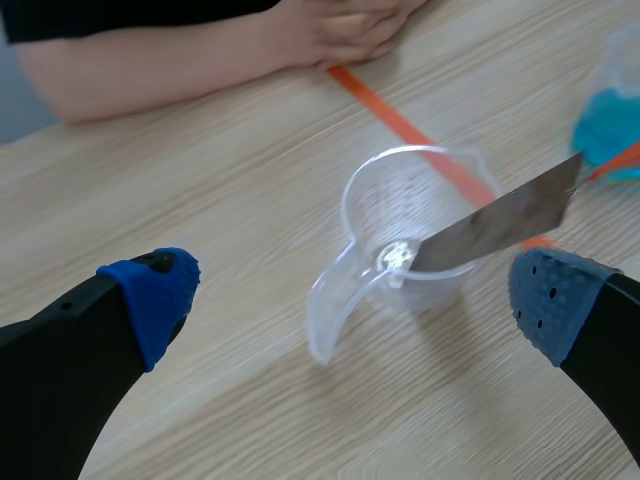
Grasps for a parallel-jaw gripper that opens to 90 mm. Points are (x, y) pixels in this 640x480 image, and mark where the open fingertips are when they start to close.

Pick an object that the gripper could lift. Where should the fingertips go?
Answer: [[428, 207], [597, 234]]

